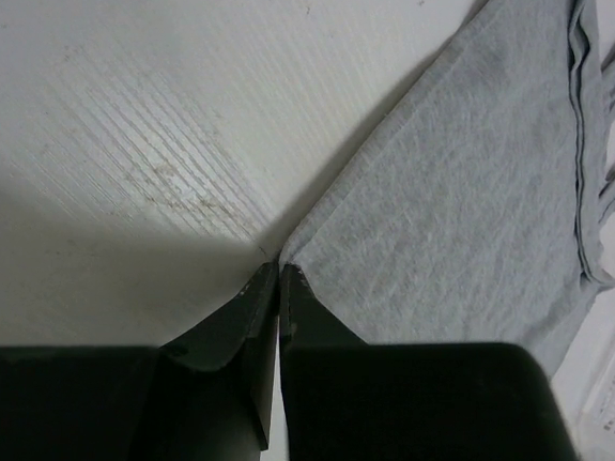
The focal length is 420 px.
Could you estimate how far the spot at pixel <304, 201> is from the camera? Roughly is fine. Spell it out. sixteen centimetres
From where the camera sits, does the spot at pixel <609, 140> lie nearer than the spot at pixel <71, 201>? no
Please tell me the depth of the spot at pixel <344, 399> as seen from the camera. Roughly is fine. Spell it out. three centimetres
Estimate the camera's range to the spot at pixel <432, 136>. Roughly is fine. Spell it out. twenty centimetres
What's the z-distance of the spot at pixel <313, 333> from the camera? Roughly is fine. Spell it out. eight centimetres
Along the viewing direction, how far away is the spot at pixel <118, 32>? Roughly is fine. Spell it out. ten centimetres
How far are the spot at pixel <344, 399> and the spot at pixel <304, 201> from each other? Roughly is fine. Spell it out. thirteen centimetres
